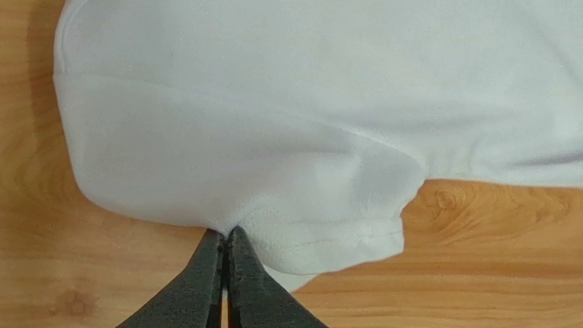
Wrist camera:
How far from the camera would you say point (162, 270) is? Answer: 8.6 inches
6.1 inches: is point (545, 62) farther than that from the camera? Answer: Yes
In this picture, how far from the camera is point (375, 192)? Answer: 9.6 inches
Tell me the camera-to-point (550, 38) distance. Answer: 13.2 inches
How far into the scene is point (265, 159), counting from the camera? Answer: 8.9 inches
